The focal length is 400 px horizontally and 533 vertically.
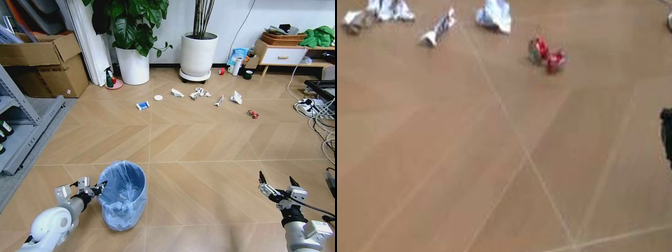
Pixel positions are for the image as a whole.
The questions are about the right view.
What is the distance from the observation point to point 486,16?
4.199 feet

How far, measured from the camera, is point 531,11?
4.625ft

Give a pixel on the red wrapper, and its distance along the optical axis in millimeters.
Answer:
(545, 51), 1101 millimeters

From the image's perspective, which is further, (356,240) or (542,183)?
(542,183)

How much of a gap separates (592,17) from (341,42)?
844 mm

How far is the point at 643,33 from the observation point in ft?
4.391

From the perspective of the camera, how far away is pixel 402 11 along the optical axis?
1293 mm

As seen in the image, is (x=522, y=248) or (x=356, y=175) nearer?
(x=522, y=248)

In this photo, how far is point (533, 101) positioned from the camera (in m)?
0.983

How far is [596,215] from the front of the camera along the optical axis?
28.84 inches

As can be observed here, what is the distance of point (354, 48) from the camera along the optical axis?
1.123m

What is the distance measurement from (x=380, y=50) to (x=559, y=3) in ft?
2.280

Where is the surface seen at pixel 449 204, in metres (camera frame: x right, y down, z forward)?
(-0.100, 0.107, 0.711)

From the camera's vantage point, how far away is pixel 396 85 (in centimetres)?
99.4

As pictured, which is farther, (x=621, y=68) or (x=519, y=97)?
(x=621, y=68)

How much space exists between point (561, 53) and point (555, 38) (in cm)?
17.2

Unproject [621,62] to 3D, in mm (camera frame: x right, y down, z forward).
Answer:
(326, -135, 1173)

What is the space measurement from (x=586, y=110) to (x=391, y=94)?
47.7 centimetres
